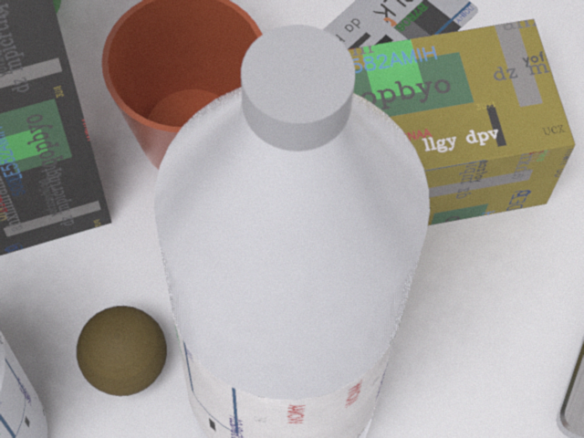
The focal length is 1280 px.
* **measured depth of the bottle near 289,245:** 14.5 inches.
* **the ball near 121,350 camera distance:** 23.0 inches.
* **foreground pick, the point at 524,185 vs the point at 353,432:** The point at 353,432.
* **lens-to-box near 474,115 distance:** 23.9 inches.
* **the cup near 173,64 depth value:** 26.2 inches.
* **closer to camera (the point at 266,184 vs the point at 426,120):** The point at 266,184.
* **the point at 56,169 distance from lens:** 23.1 inches.
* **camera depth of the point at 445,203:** 25.1 inches.
